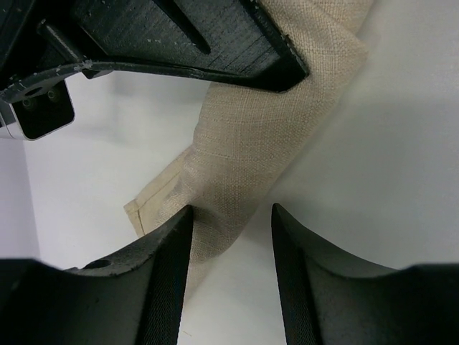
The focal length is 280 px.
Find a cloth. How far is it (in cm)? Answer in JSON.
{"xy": [251, 132], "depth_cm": 11.2}
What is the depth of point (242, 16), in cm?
8.8
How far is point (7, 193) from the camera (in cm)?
45.4
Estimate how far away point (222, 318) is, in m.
0.20
